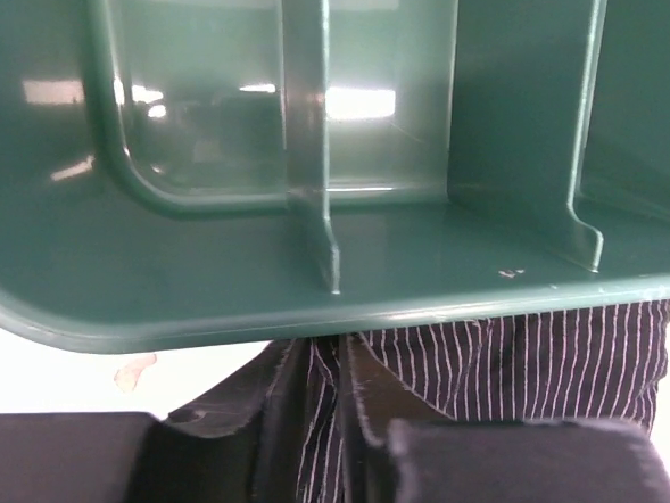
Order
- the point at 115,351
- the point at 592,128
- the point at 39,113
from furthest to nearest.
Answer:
1. the point at 592,128
2. the point at 39,113
3. the point at 115,351

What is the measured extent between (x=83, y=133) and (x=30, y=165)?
1.16 inches

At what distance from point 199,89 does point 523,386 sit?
16.7cm

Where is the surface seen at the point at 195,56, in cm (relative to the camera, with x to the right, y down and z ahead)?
(-4.3, -6.0, 13.8)

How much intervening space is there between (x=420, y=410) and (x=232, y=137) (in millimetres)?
108

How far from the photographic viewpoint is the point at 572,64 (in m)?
0.099

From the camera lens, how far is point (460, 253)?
0.109 meters

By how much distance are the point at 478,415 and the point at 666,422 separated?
5.05 inches

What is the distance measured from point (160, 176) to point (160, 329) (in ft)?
0.276

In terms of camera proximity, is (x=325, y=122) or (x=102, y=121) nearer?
(x=325, y=122)

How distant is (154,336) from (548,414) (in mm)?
173

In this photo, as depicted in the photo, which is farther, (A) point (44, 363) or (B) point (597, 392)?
(B) point (597, 392)

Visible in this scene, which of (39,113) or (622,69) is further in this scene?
(622,69)

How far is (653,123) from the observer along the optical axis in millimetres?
144

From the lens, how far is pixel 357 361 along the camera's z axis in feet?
0.334

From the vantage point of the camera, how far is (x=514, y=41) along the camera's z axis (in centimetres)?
12.0

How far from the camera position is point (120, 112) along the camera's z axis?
0.137m

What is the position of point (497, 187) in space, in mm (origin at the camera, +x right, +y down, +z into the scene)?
(49, -19, 132)

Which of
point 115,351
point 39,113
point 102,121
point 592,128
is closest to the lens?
point 115,351

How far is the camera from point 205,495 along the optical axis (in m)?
0.039

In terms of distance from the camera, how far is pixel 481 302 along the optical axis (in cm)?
8.6

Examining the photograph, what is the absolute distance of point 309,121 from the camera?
102 mm

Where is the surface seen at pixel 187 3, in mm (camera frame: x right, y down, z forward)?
(-44, -74, 134)
